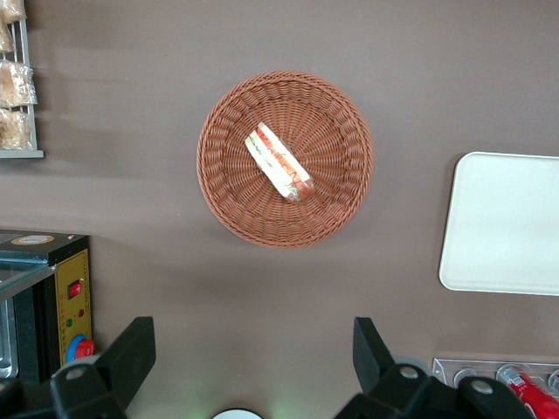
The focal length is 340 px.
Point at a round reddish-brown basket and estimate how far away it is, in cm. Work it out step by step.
Location: (226, 201)
Opposite edges: (285, 71), (285, 248)
Span in pixels = 248 − 71 = 177 px
Real span ≈ 29.2 cm
Depth = focal length × real span / span in pixels = 340 × 29.2 / 177 = 56.1 cm
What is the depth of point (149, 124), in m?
0.604
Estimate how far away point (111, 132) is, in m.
0.606
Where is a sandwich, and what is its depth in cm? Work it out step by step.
Location: (277, 163)
Opposite edges: (264, 174), (290, 153)
Span in pixels = √((290 − 264)² + (174 − 153)²) = 33 px
Real span ≈ 5.1 cm
Depth = focal length × real span / span in pixels = 340 × 5.1 / 33 = 52.5 cm
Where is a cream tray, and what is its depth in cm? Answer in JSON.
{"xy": [501, 223], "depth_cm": 63.7}
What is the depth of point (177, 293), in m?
0.666
